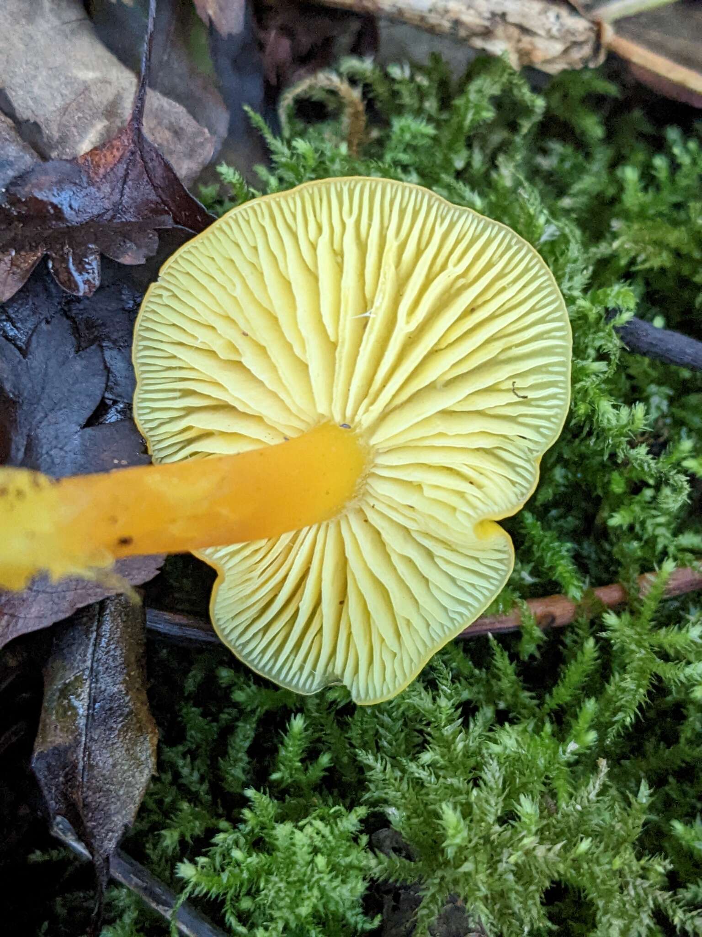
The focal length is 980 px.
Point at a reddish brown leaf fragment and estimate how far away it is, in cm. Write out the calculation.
Position in the image: (96, 725)
Endpoints: (99, 888), (102, 601)
Apparent size = √((102 - 99)² + (888 - 601)²) = 287 px
True size ≈ 2.7 cm
Depth = focal length × true size / apparent size = 980 × 2.7 / 287 = 9.2 cm
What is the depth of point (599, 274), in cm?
11.5
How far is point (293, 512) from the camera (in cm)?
8.9
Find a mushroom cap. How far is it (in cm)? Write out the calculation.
Position in the image: (381, 372)
Endpoints: (351, 177), (374, 702)
Apparent size = √((374 - 351)² + (702 - 177)²) = 526 px
True size ≈ 4.8 cm
Depth = focal length × true size / apparent size = 980 × 4.8 / 526 = 8.9 cm
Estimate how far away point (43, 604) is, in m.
0.093
